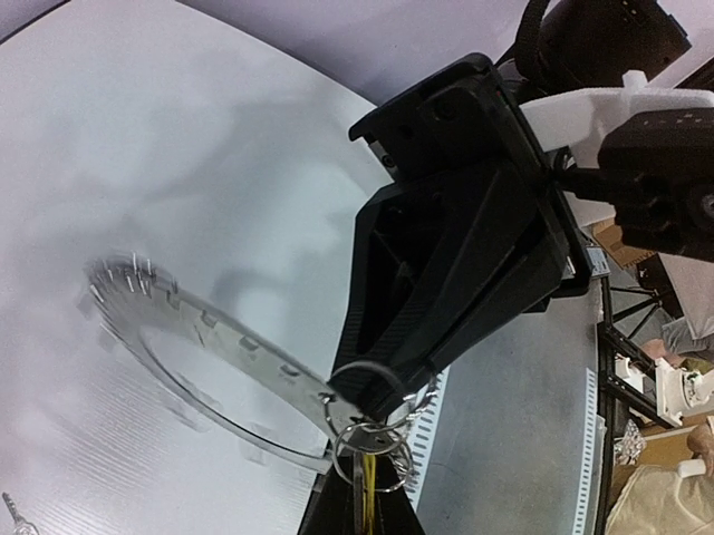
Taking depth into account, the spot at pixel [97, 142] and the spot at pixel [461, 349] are 476 mm apart.
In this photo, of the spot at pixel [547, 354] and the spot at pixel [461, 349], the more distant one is the spot at pixel [547, 354].
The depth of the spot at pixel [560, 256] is 114 mm.
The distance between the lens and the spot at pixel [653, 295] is 1633 mm.
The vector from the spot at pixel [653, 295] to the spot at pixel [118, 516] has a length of 2331 mm.
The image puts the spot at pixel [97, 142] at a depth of 383 mm.
